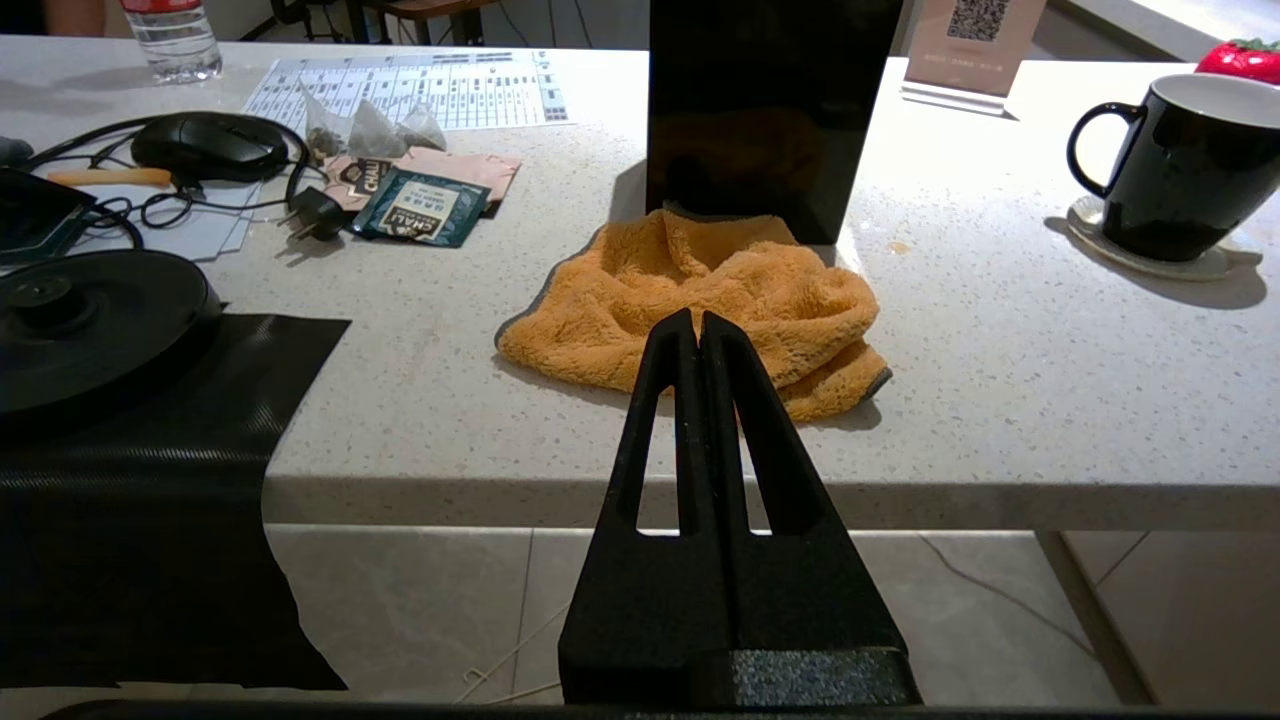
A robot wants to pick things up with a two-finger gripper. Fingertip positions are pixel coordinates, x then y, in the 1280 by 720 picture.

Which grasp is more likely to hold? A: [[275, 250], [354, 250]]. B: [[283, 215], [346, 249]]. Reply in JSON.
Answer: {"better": "B", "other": "misses"}

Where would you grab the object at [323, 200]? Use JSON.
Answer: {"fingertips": [[265, 243], [376, 215]]}

